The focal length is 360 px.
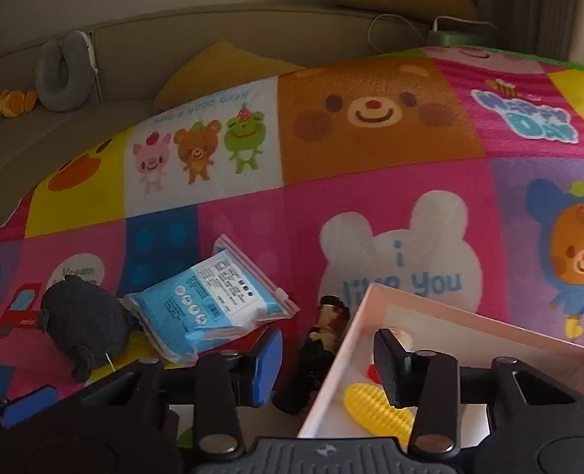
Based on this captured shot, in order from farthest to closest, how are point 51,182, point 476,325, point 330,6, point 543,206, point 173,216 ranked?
1. point 330,6
2. point 51,182
3. point 173,216
4. point 543,206
5. point 476,325

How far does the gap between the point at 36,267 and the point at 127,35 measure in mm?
930

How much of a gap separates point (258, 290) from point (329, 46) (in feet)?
2.45

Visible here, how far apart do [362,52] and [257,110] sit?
1.915 feet

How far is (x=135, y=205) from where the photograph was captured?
1.290 feet

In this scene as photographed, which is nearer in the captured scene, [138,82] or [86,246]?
[86,246]

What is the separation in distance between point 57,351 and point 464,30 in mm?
804

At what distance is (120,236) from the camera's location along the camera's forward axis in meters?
0.39

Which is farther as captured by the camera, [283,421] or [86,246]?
[86,246]

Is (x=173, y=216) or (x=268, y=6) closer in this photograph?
(x=173, y=216)

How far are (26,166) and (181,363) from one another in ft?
3.09

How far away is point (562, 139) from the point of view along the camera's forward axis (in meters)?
0.31

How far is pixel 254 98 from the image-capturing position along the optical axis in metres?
0.38

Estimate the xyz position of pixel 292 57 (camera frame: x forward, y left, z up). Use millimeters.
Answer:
(872, 7, 467)

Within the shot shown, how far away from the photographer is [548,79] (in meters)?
0.40

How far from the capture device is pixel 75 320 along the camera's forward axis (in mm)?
253

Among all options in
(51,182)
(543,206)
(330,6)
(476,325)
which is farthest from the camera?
(330,6)

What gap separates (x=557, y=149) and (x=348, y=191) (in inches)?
8.93

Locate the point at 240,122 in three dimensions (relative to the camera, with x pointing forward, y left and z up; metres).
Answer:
(0.370, 0.055, 0.119)

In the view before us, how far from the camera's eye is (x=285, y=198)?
348mm

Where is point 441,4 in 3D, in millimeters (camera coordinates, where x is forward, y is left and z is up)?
(637, -314, 519)

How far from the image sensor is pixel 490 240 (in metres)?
0.29

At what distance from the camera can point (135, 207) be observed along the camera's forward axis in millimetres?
393
